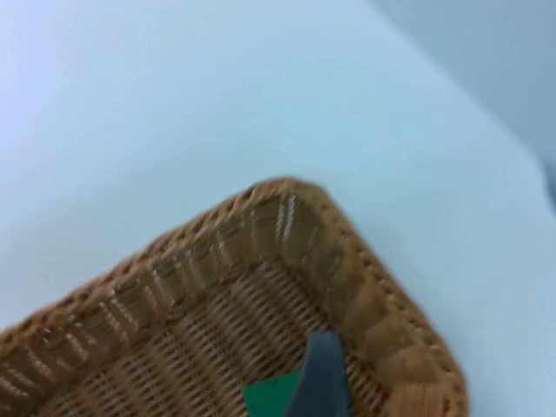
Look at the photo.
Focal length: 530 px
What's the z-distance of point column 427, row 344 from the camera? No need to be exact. 12 inches.
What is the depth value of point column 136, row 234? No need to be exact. 16 inches.
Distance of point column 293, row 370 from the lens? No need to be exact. 14 inches.
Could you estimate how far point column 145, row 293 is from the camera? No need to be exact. 13 inches.
